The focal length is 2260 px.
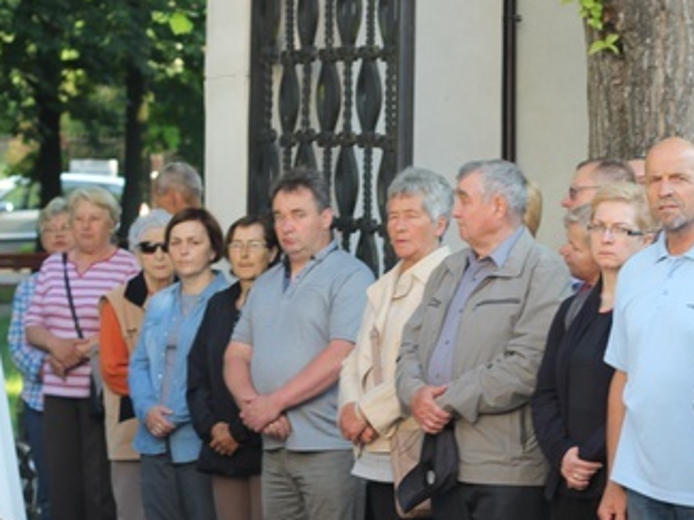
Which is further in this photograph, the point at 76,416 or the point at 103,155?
the point at 103,155

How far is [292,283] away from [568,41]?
250 centimetres

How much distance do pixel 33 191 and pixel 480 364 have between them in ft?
113

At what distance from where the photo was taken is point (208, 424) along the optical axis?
9295 millimetres

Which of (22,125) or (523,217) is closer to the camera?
(523,217)

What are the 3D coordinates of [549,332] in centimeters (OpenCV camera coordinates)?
(70, 25, 781)

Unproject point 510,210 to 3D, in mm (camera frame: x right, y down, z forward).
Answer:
(583, -175, 8037)

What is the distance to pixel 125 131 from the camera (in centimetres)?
3081

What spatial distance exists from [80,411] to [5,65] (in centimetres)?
1904

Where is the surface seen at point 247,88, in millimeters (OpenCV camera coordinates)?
(-460, -793, 10522)

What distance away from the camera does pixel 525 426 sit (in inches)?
310

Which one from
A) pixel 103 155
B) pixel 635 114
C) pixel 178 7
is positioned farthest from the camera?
pixel 103 155

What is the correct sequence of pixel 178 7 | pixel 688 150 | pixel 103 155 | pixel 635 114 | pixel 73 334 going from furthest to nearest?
pixel 103 155, pixel 178 7, pixel 73 334, pixel 635 114, pixel 688 150

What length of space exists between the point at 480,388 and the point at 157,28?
22065mm

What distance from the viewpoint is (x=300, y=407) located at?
29.0 ft

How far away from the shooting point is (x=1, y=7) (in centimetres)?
2821

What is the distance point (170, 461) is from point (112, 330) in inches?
36.5

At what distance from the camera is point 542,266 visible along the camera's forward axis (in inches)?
315

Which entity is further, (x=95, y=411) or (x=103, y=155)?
(x=103, y=155)

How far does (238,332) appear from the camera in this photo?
30.0ft

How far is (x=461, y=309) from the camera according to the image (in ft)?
26.5

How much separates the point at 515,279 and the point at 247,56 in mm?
2937

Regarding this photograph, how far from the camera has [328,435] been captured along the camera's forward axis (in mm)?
8815
